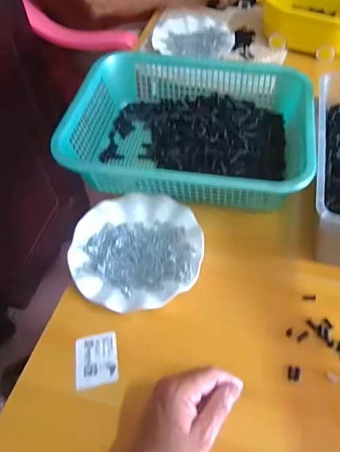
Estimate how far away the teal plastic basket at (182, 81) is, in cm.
69.3
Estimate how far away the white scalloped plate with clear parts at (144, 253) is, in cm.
58.1
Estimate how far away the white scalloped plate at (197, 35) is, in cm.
93.7
